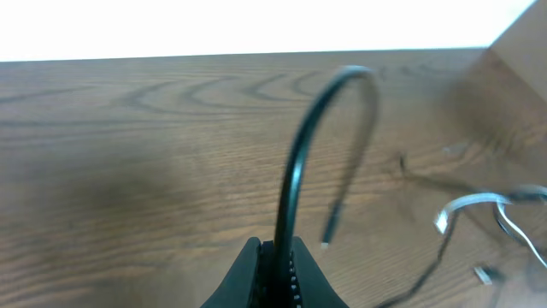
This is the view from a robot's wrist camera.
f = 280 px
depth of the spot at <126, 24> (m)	0.432
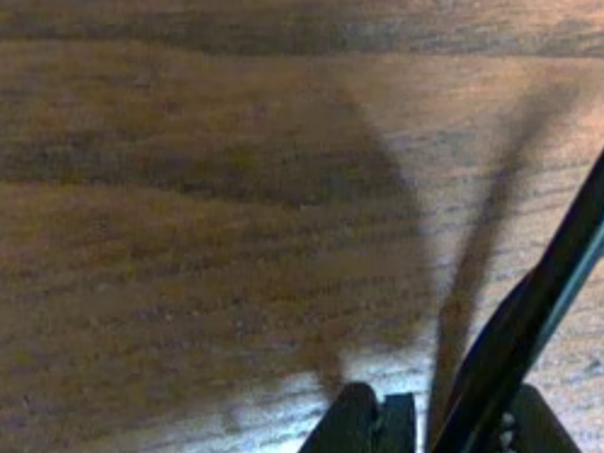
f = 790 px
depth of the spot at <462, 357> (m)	0.115
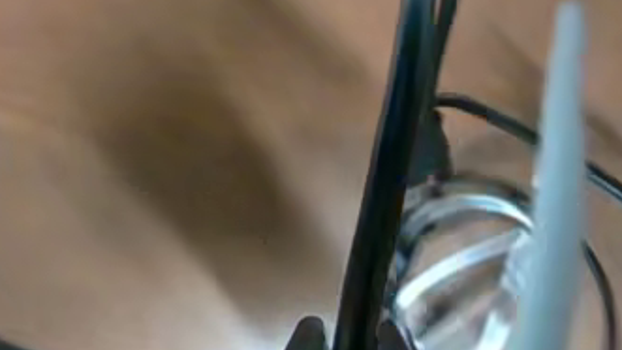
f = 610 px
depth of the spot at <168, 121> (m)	0.433
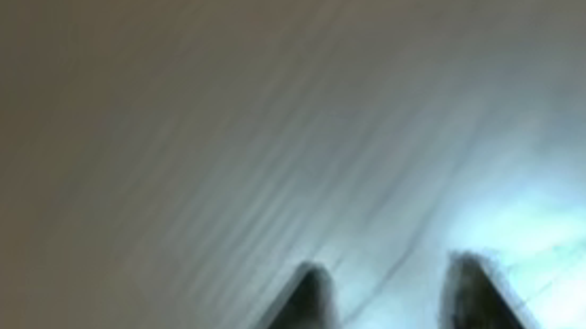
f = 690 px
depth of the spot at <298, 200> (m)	0.227
